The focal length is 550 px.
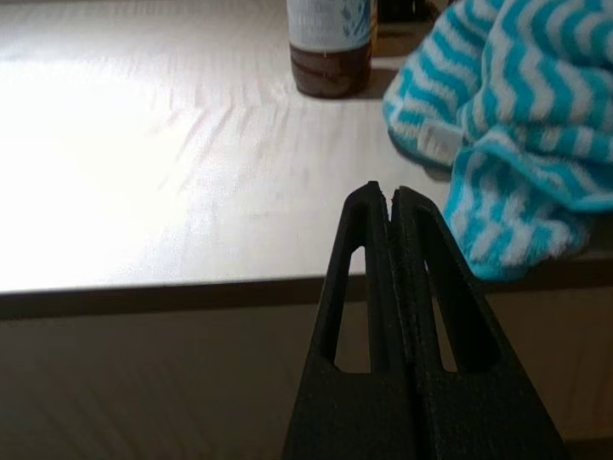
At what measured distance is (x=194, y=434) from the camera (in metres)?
0.355

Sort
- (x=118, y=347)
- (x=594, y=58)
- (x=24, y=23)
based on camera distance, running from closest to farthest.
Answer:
(x=594, y=58), (x=118, y=347), (x=24, y=23)

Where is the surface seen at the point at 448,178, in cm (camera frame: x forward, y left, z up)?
(33.4, -8.8, 3.2)

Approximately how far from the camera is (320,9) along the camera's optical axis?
0.393m

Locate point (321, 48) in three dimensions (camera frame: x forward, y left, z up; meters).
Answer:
(0.411, -0.012, 0.137)

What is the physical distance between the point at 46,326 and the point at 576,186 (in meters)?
0.281

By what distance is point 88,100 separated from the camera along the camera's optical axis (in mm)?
464

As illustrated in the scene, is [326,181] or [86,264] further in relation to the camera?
[326,181]

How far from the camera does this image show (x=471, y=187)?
299mm

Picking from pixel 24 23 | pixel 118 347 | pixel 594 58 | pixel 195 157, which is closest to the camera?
pixel 594 58

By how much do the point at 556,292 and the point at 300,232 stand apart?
5.57 inches

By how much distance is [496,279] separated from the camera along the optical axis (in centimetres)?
26.0

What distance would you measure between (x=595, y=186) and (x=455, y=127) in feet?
0.283

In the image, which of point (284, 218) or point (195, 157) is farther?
point (195, 157)

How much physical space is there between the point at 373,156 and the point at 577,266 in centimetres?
14.7

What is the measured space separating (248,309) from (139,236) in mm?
77

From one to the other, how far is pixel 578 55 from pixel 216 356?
0.250m

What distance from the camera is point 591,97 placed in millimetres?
257

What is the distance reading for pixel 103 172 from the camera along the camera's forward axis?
14.53 inches

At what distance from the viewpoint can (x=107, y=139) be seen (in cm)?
40.6

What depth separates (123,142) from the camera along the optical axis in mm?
400

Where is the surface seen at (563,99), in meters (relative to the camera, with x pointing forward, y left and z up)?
(0.259, -0.126, 0.064)

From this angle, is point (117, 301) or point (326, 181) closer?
point (117, 301)
